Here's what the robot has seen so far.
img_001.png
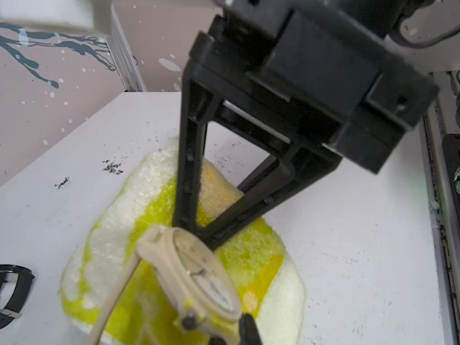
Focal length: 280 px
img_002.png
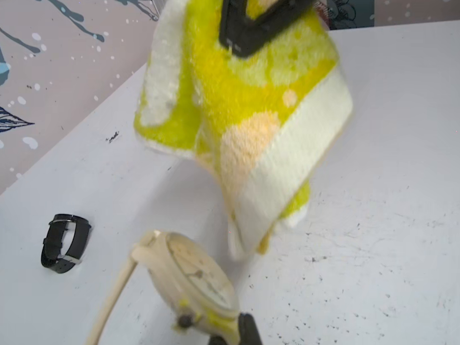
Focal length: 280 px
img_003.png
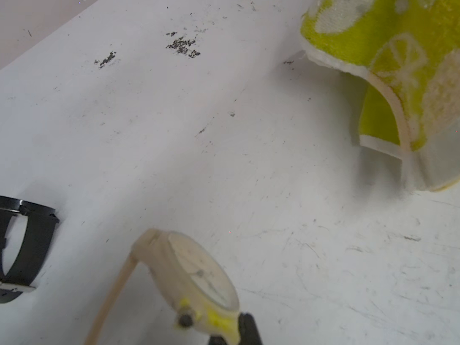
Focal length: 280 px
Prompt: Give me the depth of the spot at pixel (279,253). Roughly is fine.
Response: 17 cm

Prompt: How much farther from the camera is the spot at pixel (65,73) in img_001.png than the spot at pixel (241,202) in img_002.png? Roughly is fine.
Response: 55 cm

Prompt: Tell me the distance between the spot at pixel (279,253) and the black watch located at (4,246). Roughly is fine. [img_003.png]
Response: 20 cm

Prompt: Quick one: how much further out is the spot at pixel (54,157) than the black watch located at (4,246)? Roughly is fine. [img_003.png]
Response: 5 cm

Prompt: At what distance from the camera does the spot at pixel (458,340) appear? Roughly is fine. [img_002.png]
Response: 19 cm

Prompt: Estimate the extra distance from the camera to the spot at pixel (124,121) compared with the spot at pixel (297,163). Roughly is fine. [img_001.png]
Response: 55 cm

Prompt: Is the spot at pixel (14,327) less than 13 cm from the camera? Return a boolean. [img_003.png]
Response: false

